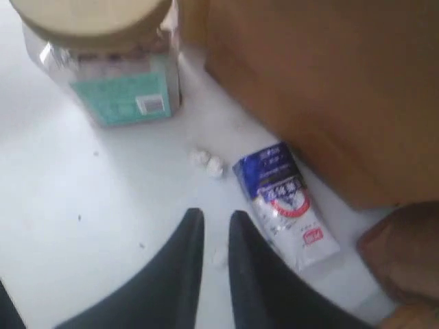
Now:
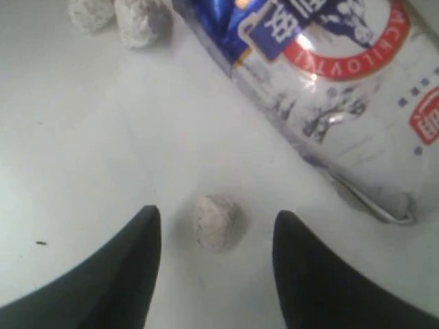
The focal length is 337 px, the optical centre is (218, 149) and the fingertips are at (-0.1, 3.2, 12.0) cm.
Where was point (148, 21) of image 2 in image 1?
[222, 171]
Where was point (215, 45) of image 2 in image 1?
[247, 191]
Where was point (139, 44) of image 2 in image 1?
[215, 176]
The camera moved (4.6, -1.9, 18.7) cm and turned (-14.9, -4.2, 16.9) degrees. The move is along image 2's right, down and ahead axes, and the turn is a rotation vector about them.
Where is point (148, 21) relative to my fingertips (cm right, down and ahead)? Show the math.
Match in image 1: (222, 171)
Lens distortion: small
Corrected for the turn = (222, 171) rotated by (14.9, 4.2, -16.9) degrees = (240, 78)
Parallax in x = 240 - 148 = 92 px
Pixels from centre = 240 - 218 = 22 px
Depth = (focal length * move right - pixels from centre * move ahead) / parallax = (337 * 4.6 - 22 * 18.7) / 92 = (1550.2 - 411.4) / 92 = 1138.8 / 92 = 12.4 cm
Right of the camera = (x - centre x) * depth / focal length = (148 - 218) * 12.4 / 337 = -2.6 cm
Down from the camera = (y - centre y) * depth / focal length = (21 - 149) * 12.4 / 337 = -4.7 cm
Offset = (right, down, depth) - fingertips = (-2.6, -4.7, 12.4) - (-0.1, 3.2, 12.0) = (-2.5, -7.9, 0.4) cm
If I closed now, would that point be between the fingertips? no
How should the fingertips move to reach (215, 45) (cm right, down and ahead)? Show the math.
Match in image 1: (247, 191)
Lens distortion: small
Corrected for the turn = (247, 191) rotated by (14.9, 4.2, -16.9) degrees = (270, 90)
Parallax in x = 270 - 215 = 55 px
Pixels from centre = 270 - 218 = 52 px
Depth = (focal length * move right - pixels from centre * move ahead) / parallax = (337 * 4.6 - 52 * 18.7) / 55 = (1550.2 - 972.4) / 55 = 577.8 / 55 = 10.5 cm
Right of the camera = (x - centre x) * depth / focal length = (215 - 218) * 10.5 / 337 = -0.1 cm
Down from the camera = (y - centre y) * depth / focal length = (45 - 149) * 10.5 / 337 = -3.2 cm
Offset = (right, down, depth) - fingertips = (-0.1, -3.2, 10.5) - (-0.1, 3.2, 12.0) = (0.0, -6.4, -1.5) cm
If I closed now, would that point be between the fingertips? no
